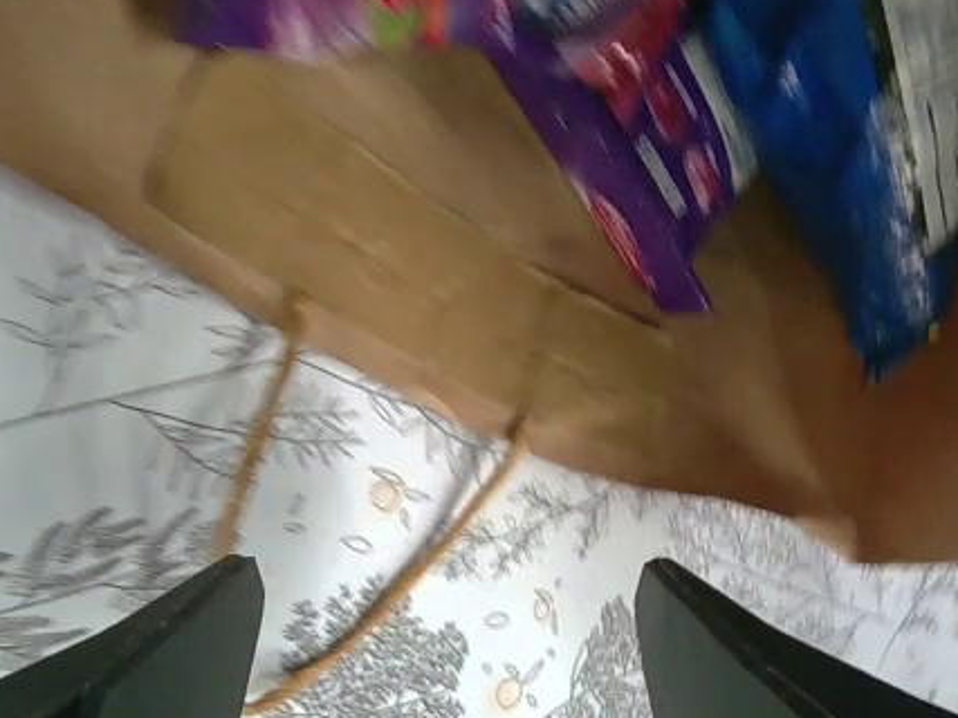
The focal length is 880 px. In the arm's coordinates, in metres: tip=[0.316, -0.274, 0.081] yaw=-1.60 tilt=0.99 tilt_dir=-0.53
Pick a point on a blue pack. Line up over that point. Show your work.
Blue pack: at (862, 34)
Where the gripper would land: (262, 524)
Gap right in the picture ≈ 0.119 m
Gap up in the picture ≈ 0.118 m
Picture right, in the arm's axes = (cos(yaw), sin(yaw)) = (cos(-1.60), sin(-1.60)) = (-0.029, -1.000)
Picture up, in the arm's axes = (-sin(yaw), cos(yaw)) = (1.000, -0.029)
Move = gap right × picture right + gap up × picture up = 0.119 × (-0.029, -1.000) + 0.118 × (1.000, -0.029) = (0.115, -0.122) m
Target = tip + move = (0.316, -0.274) + (0.115, -0.122) = (0.431, -0.396) m
Distance to move = √(0.115² + (-0.122)²) = 0.168 m
Already lined up (within 0.02 m)? 0.168 ≥ 0.02, so no
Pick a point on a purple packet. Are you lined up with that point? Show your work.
Purple packet: at (658, 176)
Where the gripper would land: (262, 524)
Gap right in the picture ≈ 0.104 m
Gap up in the picture ≈ 0.092 m
Picture right, in the arm's axes = (cos(yaw), sin(yaw)) = (cos(-1.60), sin(-1.60)) = (-0.029, -1.000)
Picture up, in the arm's axes = (-sin(yaw), cos(yaw)) = (1.000, -0.029)
Move = gap right × picture right + gap up × picture up = 0.104 × (-0.029, -1.000) + 0.092 × (1.000, -0.029) = (0.089, -0.107) m
Target = tip + move = (0.316, -0.274) + (0.089, -0.107) = (0.405, -0.381) m
Distance to move = √(0.089² + (-0.107)²) = 0.139 m
Lined up (within 0.02 m)? 0.139 ≥ 0.02, so no
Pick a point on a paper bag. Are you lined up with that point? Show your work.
Paper bag: at (384, 185)
Where the gripper would land: (262, 524)
Gap right in the picture ≈ 0.032 m
Gap up in the picture ≈ 0.083 m
Picture right, in the arm's axes = (cos(yaw), sin(yaw)) = (cos(-1.60), sin(-1.60)) = (-0.029, -1.000)
Picture up, in the arm's axes = (-sin(yaw), cos(yaw)) = (1.000, -0.029)
Move = gap right × picture right + gap up × picture up = 0.032 × (-0.029, -1.000) + 0.083 × (1.000, -0.029) = (0.082, -0.034) m
Target = tip + move = (0.316, -0.274) + (0.082, -0.034) = (0.398, -0.308) m
Distance to move = √(0.082² + (-0.034)²) = 0.089 m
Lined up (within 0.02 m)? 0.089 ≥ 0.02, so no
